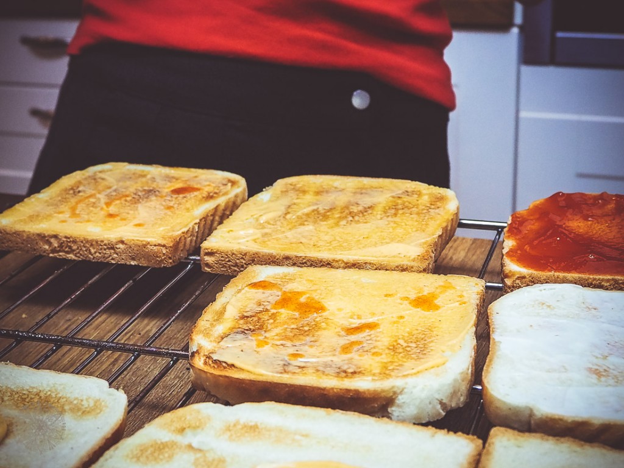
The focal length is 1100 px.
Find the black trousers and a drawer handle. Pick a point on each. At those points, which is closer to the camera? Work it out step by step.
Black trousers: pixel (238, 119), depth ≈ 109.6 cm
Drawer handle: pixel (46, 45), depth ≈ 154.4 cm
Compare the depths: 109.6 < 154.4
Answer: black trousers
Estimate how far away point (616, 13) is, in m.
1.306
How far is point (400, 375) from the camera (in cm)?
74.9
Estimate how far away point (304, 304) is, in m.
0.823
